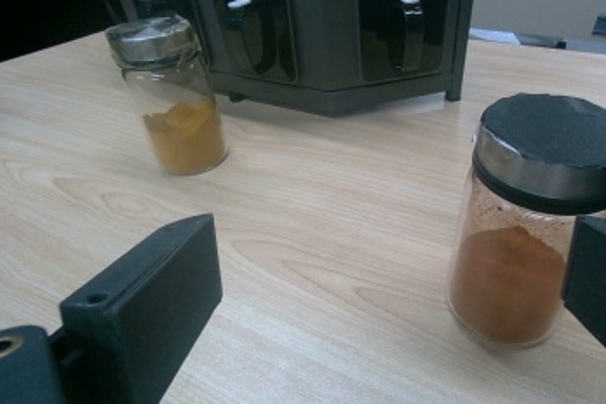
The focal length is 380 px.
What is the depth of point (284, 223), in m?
0.289
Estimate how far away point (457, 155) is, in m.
0.356
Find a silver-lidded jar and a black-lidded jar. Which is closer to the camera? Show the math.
Silver-lidded jar: pixel (154, 44), depth ≈ 27.6 cm
Black-lidded jar: pixel (559, 148), depth ≈ 14.0 cm
Depths: 14.0 < 27.6
Answer: black-lidded jar
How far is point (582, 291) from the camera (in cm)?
9.0
